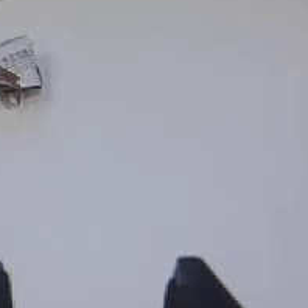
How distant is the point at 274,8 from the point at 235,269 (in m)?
0.19

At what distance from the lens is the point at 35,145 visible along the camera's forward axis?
40.1 cm

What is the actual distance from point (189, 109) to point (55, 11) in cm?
10.7

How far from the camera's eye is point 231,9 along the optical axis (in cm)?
48.0

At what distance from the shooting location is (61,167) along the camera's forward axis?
39.6 centimetres

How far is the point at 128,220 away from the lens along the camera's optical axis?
38.2cm

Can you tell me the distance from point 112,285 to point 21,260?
4.5 centimetres

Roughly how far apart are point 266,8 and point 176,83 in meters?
0.09

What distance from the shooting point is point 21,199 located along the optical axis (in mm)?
381

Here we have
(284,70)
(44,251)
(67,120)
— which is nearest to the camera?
(44,251)

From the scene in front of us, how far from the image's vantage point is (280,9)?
1.592ft

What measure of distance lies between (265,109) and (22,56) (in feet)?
0.46

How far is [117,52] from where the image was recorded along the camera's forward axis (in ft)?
1.47

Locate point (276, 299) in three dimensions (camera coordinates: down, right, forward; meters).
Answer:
(0.068, 0.057, 0.367)

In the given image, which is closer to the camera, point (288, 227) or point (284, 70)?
point (288, 227)

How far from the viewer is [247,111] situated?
1.420ft

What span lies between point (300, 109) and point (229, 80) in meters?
0.04

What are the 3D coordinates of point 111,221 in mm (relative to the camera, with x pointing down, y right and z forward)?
(34, -21, 380)

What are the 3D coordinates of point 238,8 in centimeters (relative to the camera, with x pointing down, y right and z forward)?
(-9.1, 5.3, 48.2)

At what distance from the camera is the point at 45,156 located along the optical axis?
0.40 m

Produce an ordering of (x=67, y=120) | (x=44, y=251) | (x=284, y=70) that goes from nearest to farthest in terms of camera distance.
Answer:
(x=44, y=251) < (x=67, y=120) < (x=284, y=70)
